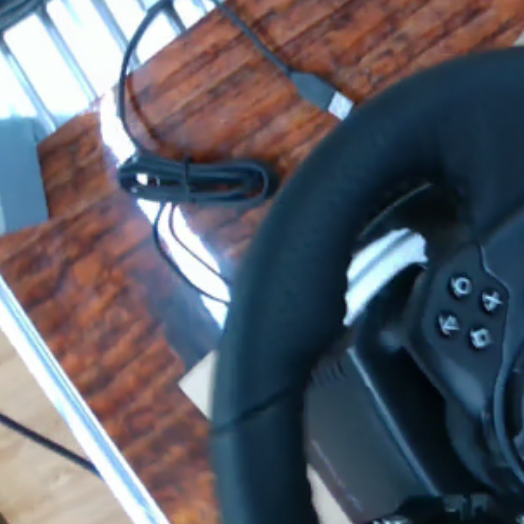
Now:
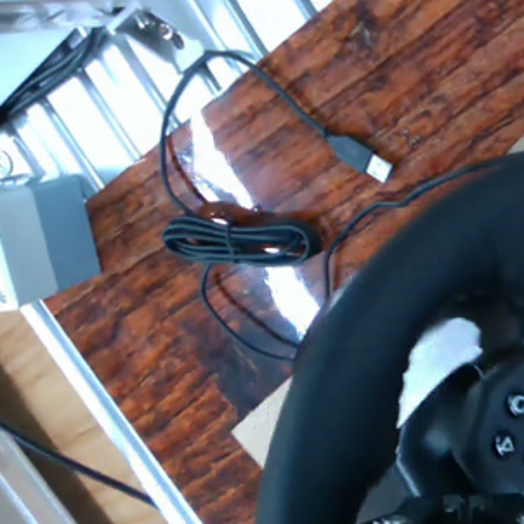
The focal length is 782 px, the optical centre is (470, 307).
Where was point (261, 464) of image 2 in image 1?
[208, 415]
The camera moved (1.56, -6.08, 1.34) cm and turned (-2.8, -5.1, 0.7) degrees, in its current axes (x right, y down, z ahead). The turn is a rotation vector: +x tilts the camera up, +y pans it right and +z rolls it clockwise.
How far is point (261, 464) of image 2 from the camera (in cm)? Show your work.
Same point in image 1: (208, 415)
Lens distortion: small
Without the rotation = (208, 415) rotated by (2.8, 5.1, -0.7) degrees = (286, 377)
Disparity in y = 377 - 464 = -87 px
Pixels from centre = 377 - 307 = 70 px
Depth = (focal length · move down - pixels from centre · move ahead) / disparity = (782 · (-6.08) - 70 · 1.34) / (-87) = (-4754.56 - 93.8) / (-87) = -4848.36 / (-87) = 55.7 cm
